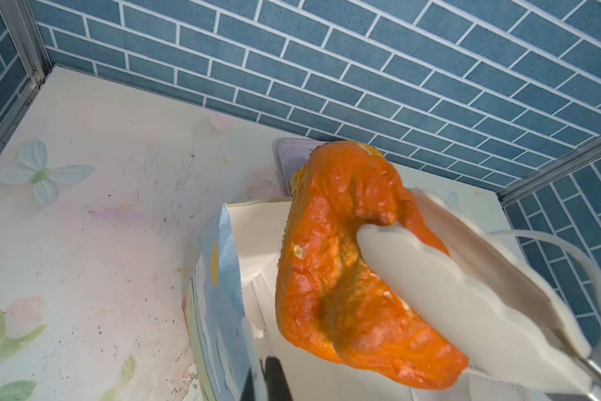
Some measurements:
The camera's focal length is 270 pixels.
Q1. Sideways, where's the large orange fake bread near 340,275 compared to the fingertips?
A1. right 3.4 centimetres

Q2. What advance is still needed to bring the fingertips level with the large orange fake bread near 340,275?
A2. ~3.3 centimetres

